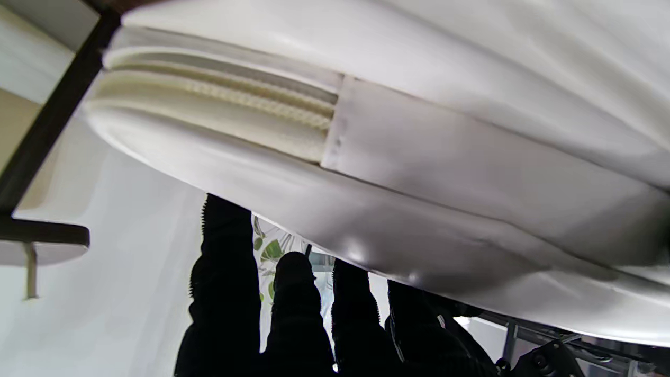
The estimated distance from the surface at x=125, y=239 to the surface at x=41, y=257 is 29.8 cm.
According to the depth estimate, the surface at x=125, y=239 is 46.7 cm from the camera.
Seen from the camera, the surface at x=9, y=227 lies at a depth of 17.9 cm.
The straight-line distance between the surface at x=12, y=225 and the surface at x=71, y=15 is 15.2 cm.
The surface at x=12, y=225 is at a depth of 18.1 cm.
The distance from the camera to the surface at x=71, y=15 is 21.0 cm.
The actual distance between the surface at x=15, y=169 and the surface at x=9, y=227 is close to 3.6 cm.
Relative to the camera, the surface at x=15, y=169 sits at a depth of 17.9 cm.
